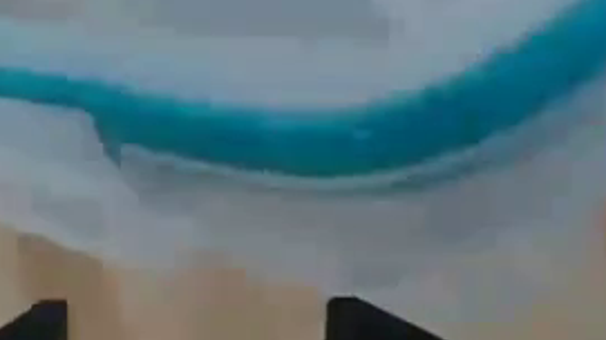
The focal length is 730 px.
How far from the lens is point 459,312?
13.9 cm

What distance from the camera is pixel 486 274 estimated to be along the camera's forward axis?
143 millimetres

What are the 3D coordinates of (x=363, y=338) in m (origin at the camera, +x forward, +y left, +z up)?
(0.094, -0.007, -0.021)

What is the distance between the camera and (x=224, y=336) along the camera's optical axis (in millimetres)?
152

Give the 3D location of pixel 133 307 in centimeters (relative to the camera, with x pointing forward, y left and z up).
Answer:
(16.5, 4.0, -3.2)

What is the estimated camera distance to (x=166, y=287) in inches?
6.51

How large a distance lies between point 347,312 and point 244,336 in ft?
0.178

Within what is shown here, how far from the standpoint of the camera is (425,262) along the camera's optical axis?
14.8cm

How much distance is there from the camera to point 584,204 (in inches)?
5.73

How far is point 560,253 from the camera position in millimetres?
141

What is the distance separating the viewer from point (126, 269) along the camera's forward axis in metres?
0.173

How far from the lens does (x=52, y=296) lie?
17.5cm

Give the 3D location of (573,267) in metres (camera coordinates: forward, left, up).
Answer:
(0.138, -0.046, -0.017)
